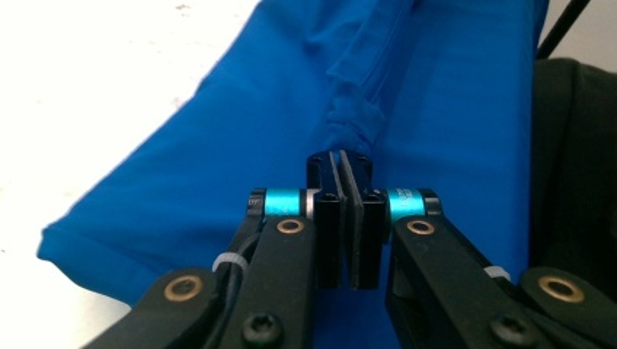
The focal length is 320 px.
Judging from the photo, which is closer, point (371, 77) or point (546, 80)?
point (371, 77)

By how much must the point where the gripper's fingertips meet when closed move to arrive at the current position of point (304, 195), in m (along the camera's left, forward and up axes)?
(0.011, -0.024, -0.004)

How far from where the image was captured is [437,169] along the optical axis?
0.422 feet

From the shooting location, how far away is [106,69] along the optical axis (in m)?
0.23

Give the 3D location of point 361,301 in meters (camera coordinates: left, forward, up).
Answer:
(-0.017, 0.099, -0.040)

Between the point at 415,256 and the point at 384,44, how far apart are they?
0.414 feet

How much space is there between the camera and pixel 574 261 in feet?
0.77

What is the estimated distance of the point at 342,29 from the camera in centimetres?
17.9

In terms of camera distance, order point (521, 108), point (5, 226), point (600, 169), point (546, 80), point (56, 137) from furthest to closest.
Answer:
point (546, 80) → point (600, 169) → point (56, 137) → point (5, 226) → point (521, 108)

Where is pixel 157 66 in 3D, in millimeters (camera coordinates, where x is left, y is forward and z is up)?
(104, 218, 75)

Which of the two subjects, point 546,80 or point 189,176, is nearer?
point 189,176

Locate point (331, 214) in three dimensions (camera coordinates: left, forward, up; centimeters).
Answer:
(-0.6, 8.2, -1.0)

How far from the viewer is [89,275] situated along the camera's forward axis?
0.357ft

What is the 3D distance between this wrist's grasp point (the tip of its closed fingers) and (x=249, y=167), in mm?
55

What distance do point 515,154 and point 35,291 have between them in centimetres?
21.8

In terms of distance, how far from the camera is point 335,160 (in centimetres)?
10.8

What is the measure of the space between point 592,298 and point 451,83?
0.426 feet

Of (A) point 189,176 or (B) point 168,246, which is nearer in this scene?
(B) point 168,246

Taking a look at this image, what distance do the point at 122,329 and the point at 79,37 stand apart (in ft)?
0.98

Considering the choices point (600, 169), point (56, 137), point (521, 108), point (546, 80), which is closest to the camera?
point (521, 108)

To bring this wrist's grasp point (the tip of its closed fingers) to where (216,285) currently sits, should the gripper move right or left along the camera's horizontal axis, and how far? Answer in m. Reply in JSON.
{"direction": "left", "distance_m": 0.027}

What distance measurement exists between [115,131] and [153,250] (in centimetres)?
10.9

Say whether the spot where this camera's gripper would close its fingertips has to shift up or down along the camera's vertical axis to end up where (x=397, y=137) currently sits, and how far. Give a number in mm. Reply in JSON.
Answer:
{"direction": "up", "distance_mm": 19}

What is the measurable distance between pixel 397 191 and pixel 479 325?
0.04 metres

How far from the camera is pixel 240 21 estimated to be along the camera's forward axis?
0.744 feet

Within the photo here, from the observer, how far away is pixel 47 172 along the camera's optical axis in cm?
18.4

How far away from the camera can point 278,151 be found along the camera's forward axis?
15.6 centimetres
